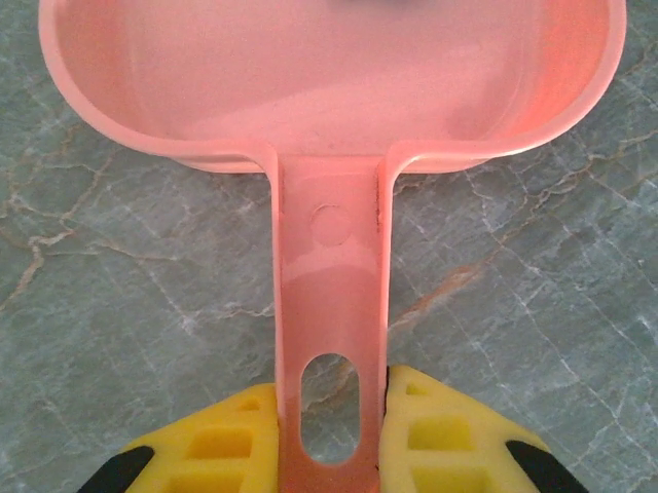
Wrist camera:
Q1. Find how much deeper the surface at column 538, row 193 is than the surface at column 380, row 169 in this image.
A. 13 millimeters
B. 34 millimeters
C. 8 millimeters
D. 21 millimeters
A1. B. 34 millimeters

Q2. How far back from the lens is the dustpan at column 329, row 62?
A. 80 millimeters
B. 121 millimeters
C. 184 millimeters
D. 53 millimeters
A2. B. 121 millimeters

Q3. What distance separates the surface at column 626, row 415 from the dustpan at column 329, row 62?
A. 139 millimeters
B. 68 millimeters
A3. A. 139 millimeters

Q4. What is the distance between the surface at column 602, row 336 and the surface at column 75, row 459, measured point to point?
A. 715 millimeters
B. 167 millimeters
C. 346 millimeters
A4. B. 167 millimeters

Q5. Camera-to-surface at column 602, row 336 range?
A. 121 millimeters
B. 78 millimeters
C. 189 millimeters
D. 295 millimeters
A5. A. 121 millimeters

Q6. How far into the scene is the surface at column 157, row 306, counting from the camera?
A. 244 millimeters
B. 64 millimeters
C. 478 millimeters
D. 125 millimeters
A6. D. 125 millimeters

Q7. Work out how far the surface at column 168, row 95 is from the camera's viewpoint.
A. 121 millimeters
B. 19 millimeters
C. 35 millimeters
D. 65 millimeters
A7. A. 121 millimeters

